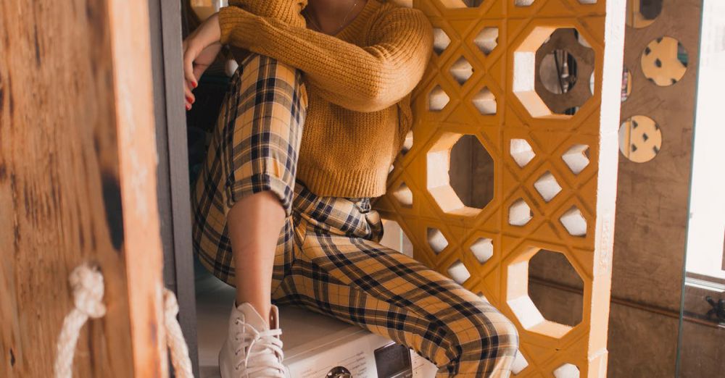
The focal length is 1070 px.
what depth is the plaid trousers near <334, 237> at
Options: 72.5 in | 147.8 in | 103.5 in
72.5 in
